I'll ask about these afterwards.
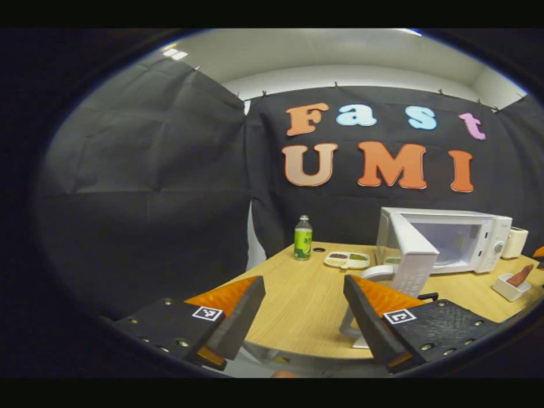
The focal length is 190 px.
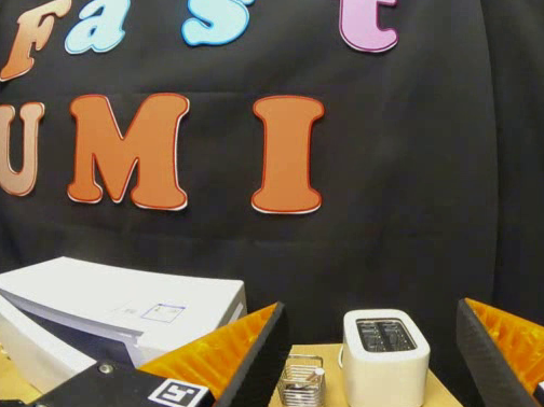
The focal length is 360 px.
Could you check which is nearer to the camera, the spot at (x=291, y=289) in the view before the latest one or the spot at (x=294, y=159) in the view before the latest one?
spot at (x=291, y=289) in the view before the latest one
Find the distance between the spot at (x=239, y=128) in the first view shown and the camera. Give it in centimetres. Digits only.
122.7
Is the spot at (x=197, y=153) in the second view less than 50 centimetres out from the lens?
No.
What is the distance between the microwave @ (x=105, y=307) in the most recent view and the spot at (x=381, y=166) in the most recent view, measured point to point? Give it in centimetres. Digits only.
63.1
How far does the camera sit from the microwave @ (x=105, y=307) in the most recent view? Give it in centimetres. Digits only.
41.4
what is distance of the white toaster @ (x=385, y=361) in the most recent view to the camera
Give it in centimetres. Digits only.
40.8
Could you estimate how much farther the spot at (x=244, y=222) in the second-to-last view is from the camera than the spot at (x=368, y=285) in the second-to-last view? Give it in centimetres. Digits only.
111.1
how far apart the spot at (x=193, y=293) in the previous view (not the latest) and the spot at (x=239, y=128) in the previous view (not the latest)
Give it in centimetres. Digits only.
125.4
